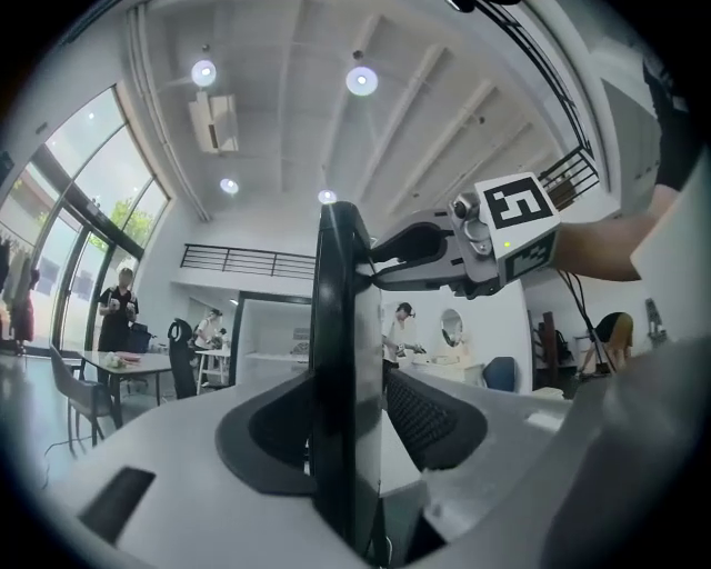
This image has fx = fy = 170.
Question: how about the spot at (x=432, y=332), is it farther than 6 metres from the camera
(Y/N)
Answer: N

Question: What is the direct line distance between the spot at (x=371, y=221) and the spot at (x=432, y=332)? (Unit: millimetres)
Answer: Roughly 5169 millimetres.

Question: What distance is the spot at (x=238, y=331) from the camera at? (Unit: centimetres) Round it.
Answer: I'd estimate 40 centimetres.

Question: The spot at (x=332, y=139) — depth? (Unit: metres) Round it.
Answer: It's 3.73 metres away.

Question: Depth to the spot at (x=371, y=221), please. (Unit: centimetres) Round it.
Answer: The spot at (x=371, y=221) sits about 645 centimetres away.

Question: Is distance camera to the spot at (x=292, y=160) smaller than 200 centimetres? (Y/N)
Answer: N

